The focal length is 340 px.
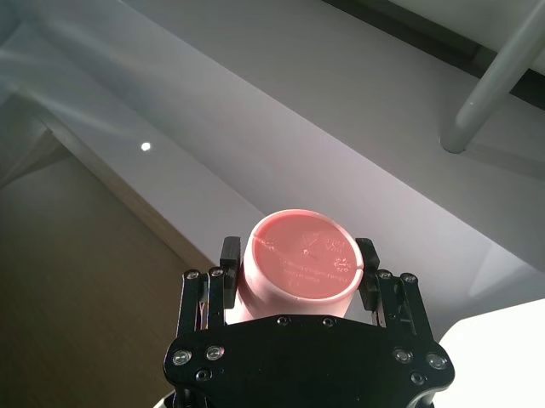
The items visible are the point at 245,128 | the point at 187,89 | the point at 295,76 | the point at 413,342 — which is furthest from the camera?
the point at 187,89

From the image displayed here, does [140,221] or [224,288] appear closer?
[224,288]

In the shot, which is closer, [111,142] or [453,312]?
[453,312]

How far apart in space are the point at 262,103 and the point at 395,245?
0.429 metres

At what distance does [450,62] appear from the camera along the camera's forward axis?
30.62 inches

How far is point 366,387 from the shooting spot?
0.097m

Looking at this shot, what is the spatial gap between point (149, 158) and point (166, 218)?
0.264 m

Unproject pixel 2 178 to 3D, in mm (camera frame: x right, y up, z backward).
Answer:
(-1094, 119, -1335)

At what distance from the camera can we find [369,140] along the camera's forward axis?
0.645m

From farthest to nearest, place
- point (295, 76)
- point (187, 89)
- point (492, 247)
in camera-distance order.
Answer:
1. point (187, 89)
2. point (295, 76)
3. point (492, 247)

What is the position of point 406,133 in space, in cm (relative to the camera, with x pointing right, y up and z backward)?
(25.9, 14.5, -65.7)

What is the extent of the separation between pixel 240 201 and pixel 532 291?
2.758 ft

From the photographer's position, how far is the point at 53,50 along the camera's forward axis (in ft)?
4.901

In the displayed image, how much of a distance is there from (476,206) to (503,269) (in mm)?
114

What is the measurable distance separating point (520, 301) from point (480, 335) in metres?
0.108

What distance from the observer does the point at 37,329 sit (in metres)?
1.055

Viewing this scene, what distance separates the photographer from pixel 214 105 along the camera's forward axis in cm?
89.3

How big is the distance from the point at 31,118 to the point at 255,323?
1.774m

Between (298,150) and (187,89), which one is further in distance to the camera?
(187,89)

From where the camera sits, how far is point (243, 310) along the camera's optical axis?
16.8 cm

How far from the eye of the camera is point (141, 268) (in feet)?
3.779

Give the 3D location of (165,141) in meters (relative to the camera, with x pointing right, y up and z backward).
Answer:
(-0.421, 0.257, -1.296)

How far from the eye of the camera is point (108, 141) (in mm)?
1313
